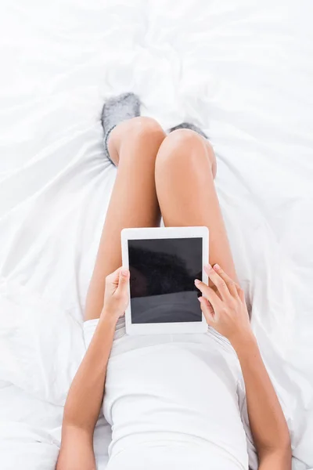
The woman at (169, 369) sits 1.650 m from the camera.
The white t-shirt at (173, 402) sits 1.607 m from the camera.
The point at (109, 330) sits 1.684 m from the camera.
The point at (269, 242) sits 1.941 m from the camera.
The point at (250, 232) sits 1.956 m from the camera.
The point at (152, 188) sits 1.844 m from the camera.
